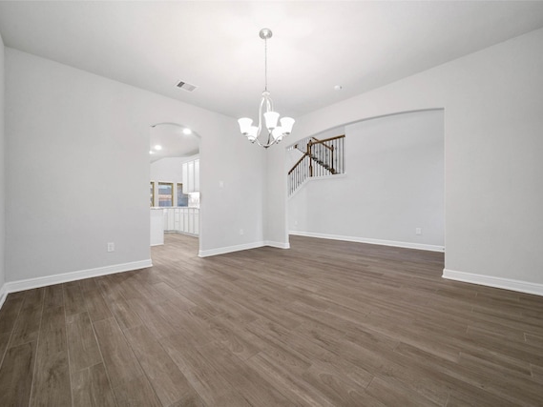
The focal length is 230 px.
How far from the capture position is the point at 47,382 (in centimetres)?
122

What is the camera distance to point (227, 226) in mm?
4711

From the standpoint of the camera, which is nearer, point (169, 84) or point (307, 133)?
point (169, 84)

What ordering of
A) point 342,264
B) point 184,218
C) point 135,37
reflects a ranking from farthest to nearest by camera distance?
point 184,218 → point 342,264 → point 135,37

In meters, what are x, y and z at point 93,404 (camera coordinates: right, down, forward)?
(-0.87, 0.98, 1.08)

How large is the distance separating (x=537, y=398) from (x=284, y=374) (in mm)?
1260

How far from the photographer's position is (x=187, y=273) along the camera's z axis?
10.7ft

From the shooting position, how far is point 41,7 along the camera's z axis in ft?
6.76

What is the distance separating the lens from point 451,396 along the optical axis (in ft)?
3.91

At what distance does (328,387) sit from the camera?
1230 mm

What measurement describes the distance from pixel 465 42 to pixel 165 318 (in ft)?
14.2

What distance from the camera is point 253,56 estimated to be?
2814 millimetres

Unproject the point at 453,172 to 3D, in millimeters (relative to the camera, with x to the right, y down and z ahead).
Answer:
(2384, -412, 3093)

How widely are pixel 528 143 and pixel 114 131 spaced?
5.17 meters

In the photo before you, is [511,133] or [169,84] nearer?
[511,133]

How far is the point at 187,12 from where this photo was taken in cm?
216

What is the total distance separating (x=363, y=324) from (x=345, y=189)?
15.9ft

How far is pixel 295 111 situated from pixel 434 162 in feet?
10.5

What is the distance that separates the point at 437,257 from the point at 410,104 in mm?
2776

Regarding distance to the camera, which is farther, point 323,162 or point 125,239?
point 323,162

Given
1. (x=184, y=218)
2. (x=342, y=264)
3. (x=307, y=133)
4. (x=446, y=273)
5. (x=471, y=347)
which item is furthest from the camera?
(x=184, y=218)

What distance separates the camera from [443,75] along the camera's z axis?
3.13m

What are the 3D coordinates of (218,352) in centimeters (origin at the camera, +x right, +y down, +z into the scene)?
(-36, 99, 151)
